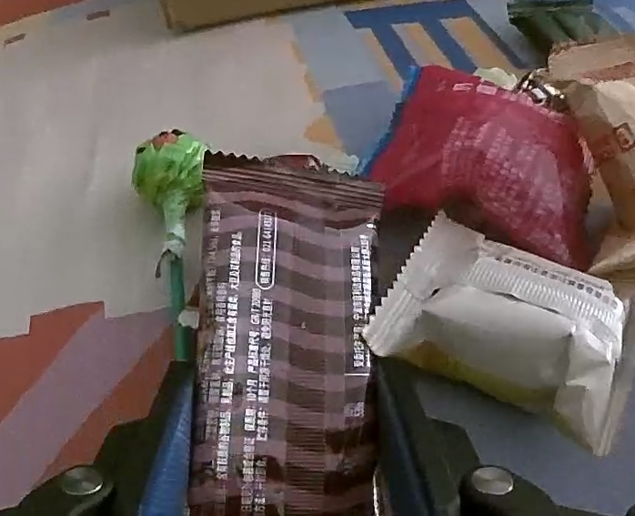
larger camera distance the spot at (40, 370) or the spot at (234, 15):
The spot at (234, 15)
the spot at (479, 38) depth value:
222 millimeters
dist the spot at (579, 294) to the spot at (467, 349):
28 millimeters
